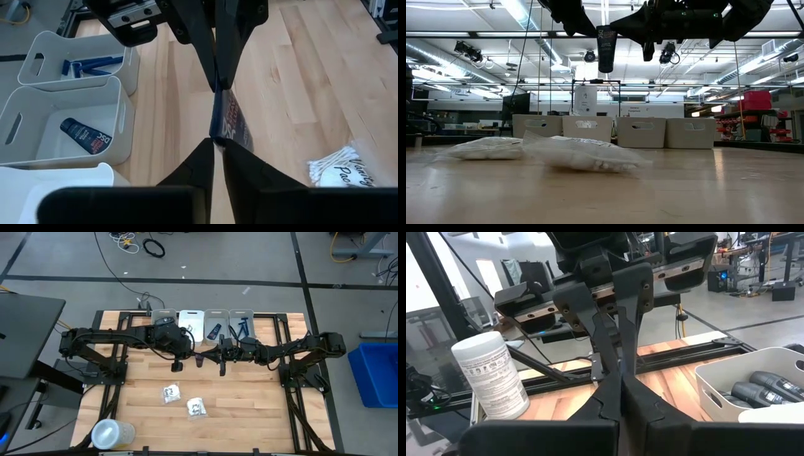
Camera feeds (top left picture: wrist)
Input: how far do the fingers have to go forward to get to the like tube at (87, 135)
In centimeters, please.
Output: 22.8 cm
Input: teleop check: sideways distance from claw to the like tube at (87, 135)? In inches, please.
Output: Left by 8.5 in
